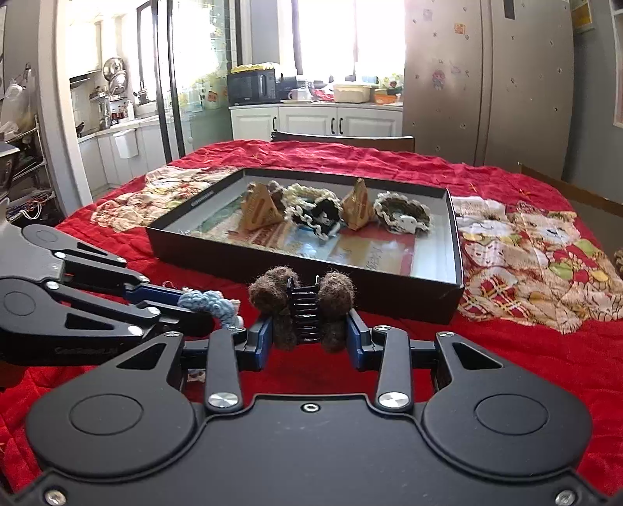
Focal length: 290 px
Prompt: Is point [277, 287] nearer to the camera than point [212, 96], or the other way round?
Response: It looks like point [277, 287] is nearer.

Prompt: Which one's nearer, point [389, 174] or point [428, 272]?
Response: Point [428, 272], it seems.

Prompt: Between point [125, 282] and point [77, 129], what's closest to the camera?
Response: Closer: point [125, 282]

